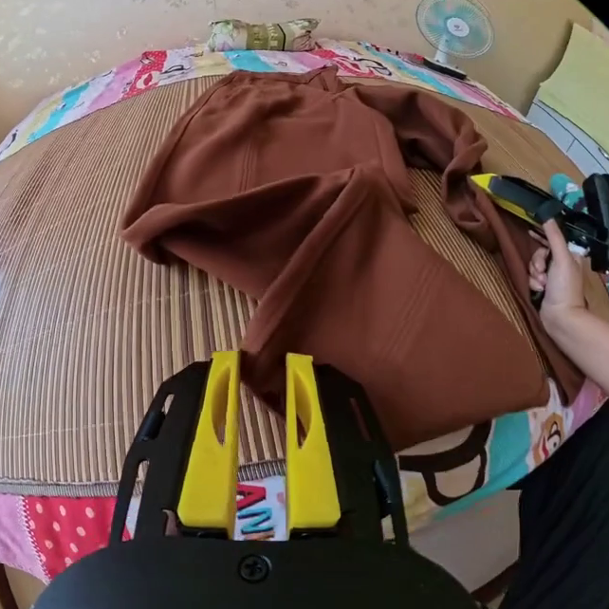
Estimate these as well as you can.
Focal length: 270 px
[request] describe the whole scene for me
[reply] A wrist-type camera view shows a black gripper with yellow fingers facing a brown garment on a slatted mat, with colourful printed fabric around the edges. At the right, a person's hand holds a second device with a yellow tip. A small fan and a patterned pillow sit at the back near the wall.
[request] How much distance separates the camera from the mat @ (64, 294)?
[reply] Approximately 190 mm
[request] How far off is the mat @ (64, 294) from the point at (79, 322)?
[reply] Approximately 46 mm
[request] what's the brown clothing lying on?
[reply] The brown clothing is lying on a slatted bamboo-style mat.
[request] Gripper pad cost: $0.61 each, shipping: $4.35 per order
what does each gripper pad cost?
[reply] $0.61 each
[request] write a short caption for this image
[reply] A brown garment lies spread out in front of a black and yellow gripper.
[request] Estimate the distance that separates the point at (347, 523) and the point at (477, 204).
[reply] Approximately 320 mm
